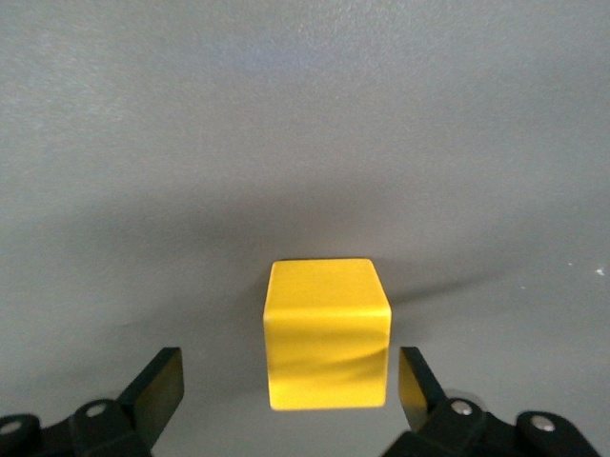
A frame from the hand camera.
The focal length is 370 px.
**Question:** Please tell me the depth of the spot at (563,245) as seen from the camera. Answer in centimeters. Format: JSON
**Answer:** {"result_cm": 18.7}

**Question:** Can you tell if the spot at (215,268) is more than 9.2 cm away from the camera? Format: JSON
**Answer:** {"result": true}

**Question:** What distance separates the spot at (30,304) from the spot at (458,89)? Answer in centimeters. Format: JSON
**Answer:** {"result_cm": 23.6}

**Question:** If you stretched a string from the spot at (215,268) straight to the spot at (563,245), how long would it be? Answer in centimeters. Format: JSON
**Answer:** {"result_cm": 17.8}

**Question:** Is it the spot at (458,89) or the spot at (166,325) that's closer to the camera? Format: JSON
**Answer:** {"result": "spot at (458,89)"}

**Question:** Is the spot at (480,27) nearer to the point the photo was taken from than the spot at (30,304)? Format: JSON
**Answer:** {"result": true}

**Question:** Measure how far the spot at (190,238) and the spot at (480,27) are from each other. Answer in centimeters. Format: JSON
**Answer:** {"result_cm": 16.1}

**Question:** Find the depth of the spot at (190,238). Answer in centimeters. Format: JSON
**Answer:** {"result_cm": 18.1}

